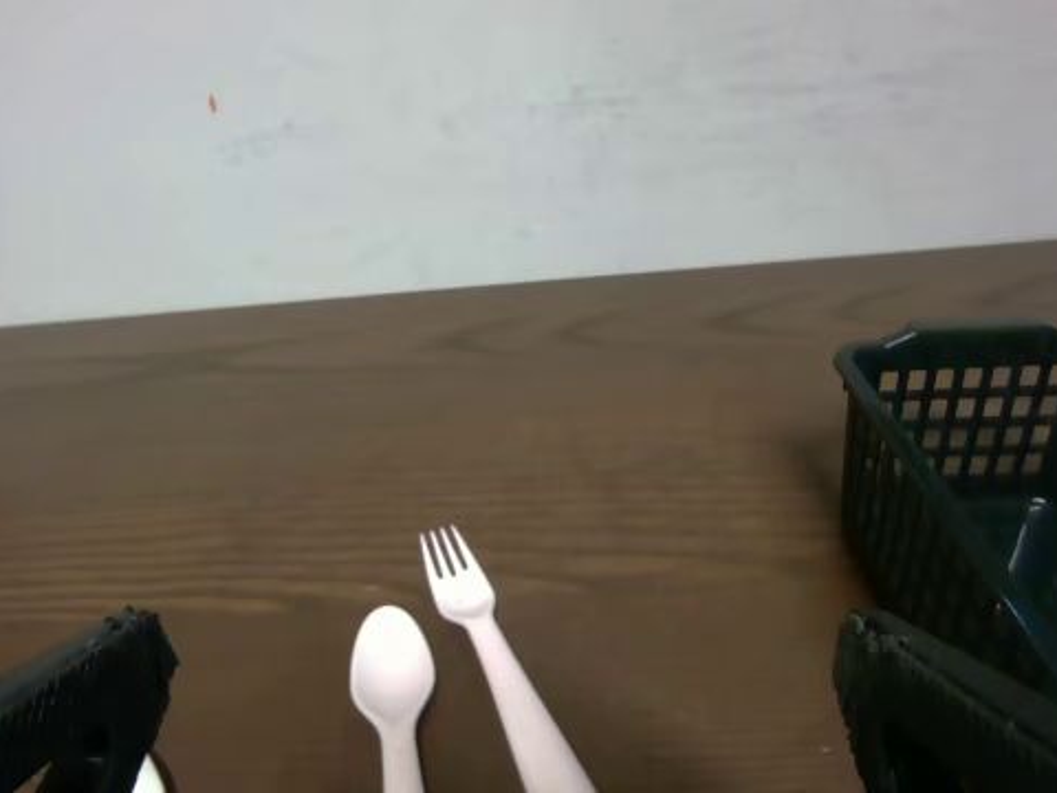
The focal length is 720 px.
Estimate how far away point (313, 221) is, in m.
0.583
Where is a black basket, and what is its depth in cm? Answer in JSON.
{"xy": [1020, 487], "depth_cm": 33.2}
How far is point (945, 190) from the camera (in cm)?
58.5
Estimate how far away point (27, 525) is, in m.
0.389
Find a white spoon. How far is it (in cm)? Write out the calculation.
Position in the image: (393, 668)
Endpoints: (353, 699), (426, 699)
Size in pixels = 426 − 353 = 73 px
Physical size ≈ 2.8 cm
Distance from the camera = focal length × physical size / size in pixels = 720 × 2.8 / 73 = 27.6 cm
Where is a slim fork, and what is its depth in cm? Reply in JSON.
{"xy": [472, 595], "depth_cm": 31.5}
